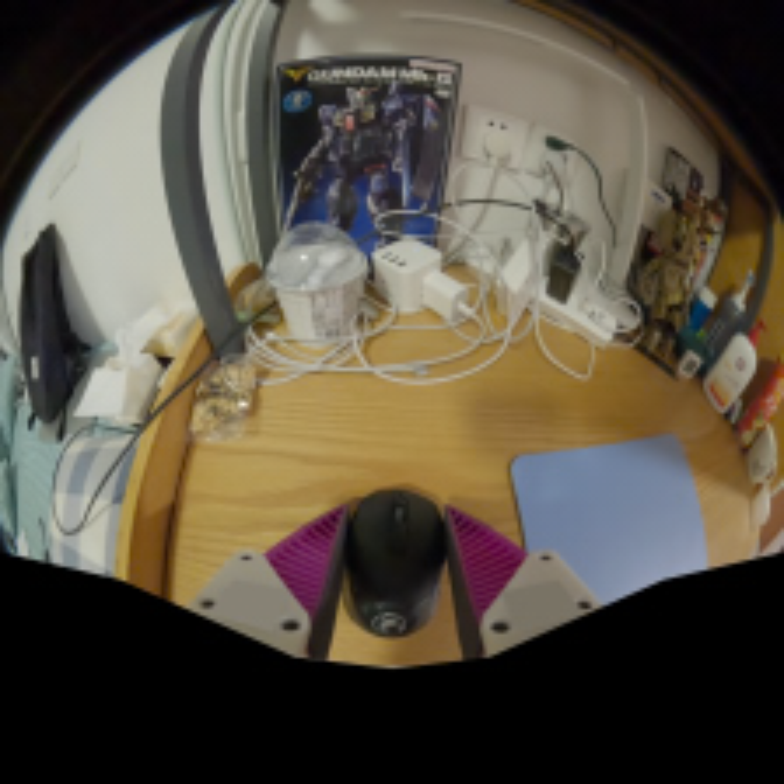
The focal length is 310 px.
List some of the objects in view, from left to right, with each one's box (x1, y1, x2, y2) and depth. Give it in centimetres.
- clear plastic bag: [189, 354, 256, 441], 23.8 cm
- white plastic cup: [276, 273, 364, 340], 26.1 cm
- robot figurine: [284, 84, 444, 231], 24.4 cm
- white power adapter: [371, 238, 441, 315], 30.3 cm
- white power adapter: [424, 270, 469, 322], 30.4 cm
- white power adapter: [497, 238, 536, 322], 28.3 cm
- white power strip: [539, 273, 616, 346], 32.4 cm

